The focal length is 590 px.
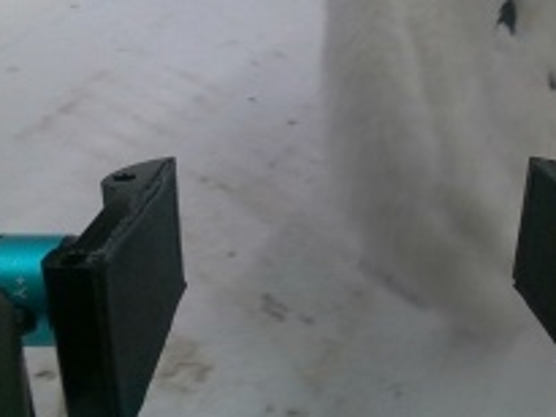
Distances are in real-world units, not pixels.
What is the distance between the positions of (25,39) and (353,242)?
0.147 meters

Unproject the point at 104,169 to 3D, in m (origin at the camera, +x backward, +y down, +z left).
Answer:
(-0.190, -0.013, 0.055)

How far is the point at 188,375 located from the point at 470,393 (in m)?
0.078

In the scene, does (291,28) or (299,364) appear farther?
(291,28)

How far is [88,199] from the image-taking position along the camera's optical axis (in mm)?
180

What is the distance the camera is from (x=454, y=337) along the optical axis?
175 mm

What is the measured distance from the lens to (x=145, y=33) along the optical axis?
246 millimetres

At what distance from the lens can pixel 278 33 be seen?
0.883 feet

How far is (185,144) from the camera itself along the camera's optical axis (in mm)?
206

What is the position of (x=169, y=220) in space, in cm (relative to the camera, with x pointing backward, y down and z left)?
(-10.3, 0.2, 1.9)

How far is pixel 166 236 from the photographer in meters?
0.102

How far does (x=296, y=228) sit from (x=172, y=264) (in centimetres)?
8.9

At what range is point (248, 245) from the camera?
0.595 feet

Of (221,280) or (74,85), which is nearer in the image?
(221,280)

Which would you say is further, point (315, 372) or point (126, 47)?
point (126, 47)

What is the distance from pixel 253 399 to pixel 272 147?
97mm

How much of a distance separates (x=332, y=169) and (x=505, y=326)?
0.079 metres

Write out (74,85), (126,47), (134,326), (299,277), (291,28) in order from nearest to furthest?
(134,326)
(299,277)
(74,85)
(126,47)
(291,28)

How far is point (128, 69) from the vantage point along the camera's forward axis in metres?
0.228

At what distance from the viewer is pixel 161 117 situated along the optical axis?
0.212m

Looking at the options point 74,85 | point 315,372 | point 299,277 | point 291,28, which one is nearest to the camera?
point 315,372

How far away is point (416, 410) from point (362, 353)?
2.0 cm

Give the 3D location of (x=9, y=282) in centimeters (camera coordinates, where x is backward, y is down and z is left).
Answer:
(-8.1, 1.0, 3.6)
